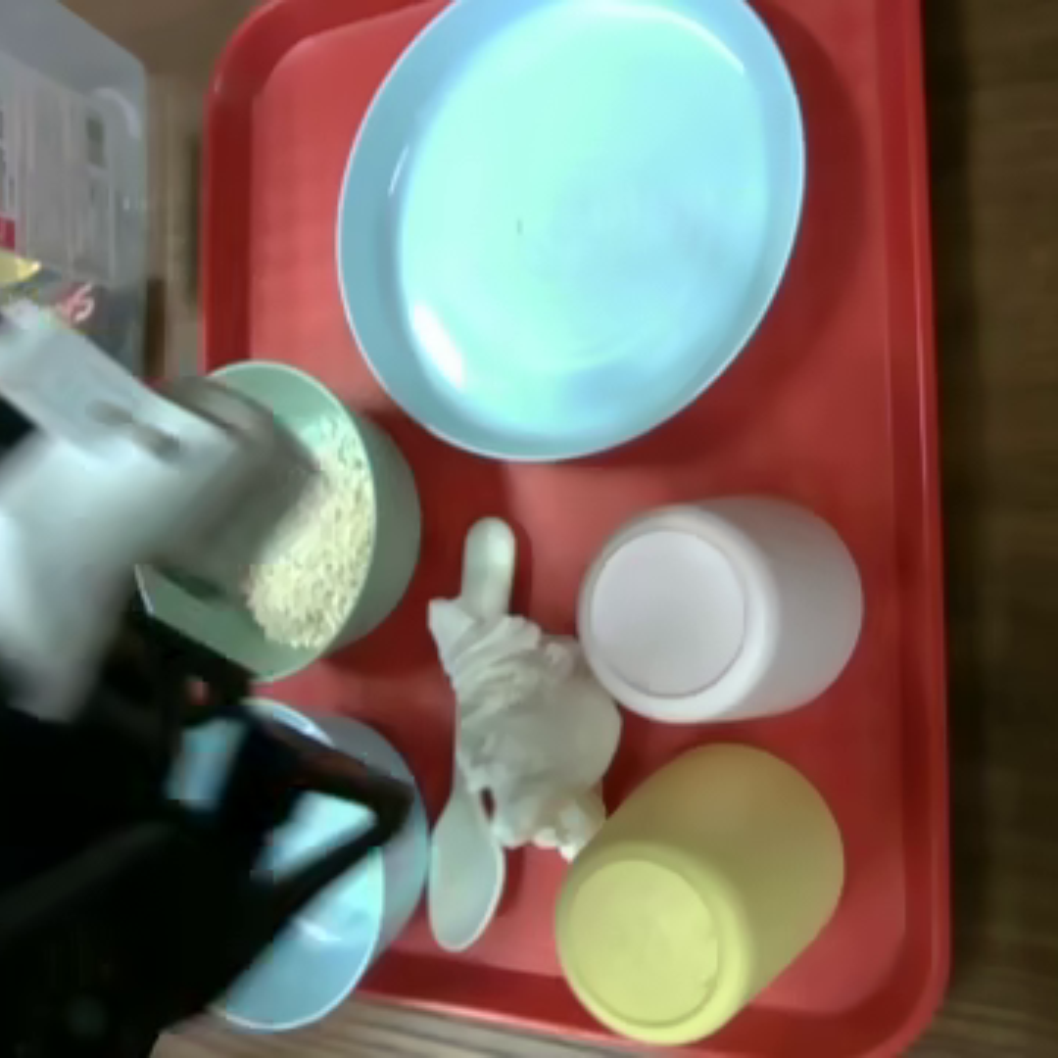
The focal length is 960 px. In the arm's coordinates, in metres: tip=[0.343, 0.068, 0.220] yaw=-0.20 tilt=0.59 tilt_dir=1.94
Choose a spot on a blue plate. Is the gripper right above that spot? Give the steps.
Blue plate: pixel (568, 207)
Going straight down, the gripper lands at: (886, 675)
Offset right in the picture ~ -0.113 m
Offset up in the picture ~ 0.171 m
Picture right, in the arm's axes = (cos(yaw), sin(yaw)) = (cos(-0.20), sin(-0.20)) = (0.980, -0.199)
Picture up, in the arm's axes = (-sin(yaw), cos(yaw)) = (0.199, 0.980)
Move = offset right * picture right + offset up * picture up = -0.113 * (0.980, -0.199) + 0.171 * (0.199, 0.980) = (-0.077, 0.190) m
New position = tip + move = (0.343, 0.068) + (-0.077, 0.190) = (0.266, 0.258) m
Distance to move = sqrt((-0.077)**2 + 0.190**2) = 0.205 m
Lined up (within 0.02 m)? 0.205 >= 0.02, so no
